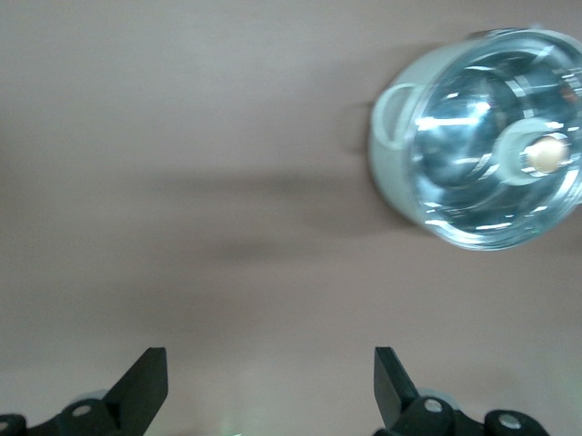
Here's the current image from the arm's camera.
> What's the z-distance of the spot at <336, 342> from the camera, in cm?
Depth: 60.0 centimeters.
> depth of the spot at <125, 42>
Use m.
Close to 0.431 meters.
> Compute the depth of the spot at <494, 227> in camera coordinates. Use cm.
Approximately 44.2 centimeters.
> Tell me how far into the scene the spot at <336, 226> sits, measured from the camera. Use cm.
53.8 centimeters from the camera.
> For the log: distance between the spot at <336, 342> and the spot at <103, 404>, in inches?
Around 21.0 inches, point to point.
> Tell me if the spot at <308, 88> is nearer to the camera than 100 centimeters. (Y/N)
Y
